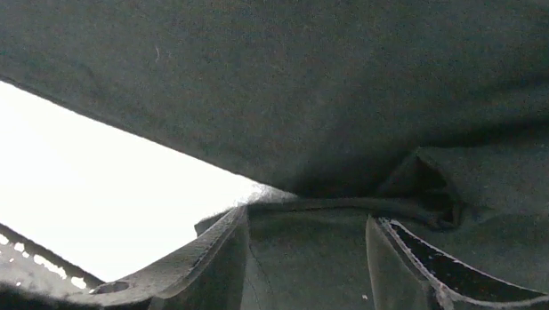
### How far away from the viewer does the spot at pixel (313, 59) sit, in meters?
Depth: 0.143m.

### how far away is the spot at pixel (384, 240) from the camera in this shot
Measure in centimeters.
Its depth is about 10.5cm.

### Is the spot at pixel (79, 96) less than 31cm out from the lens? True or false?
True.

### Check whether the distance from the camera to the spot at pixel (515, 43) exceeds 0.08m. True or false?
True.

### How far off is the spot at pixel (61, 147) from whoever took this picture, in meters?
Estimated at 0.174m.

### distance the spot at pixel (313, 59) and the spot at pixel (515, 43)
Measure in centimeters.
About 7.1cm, straight-line.

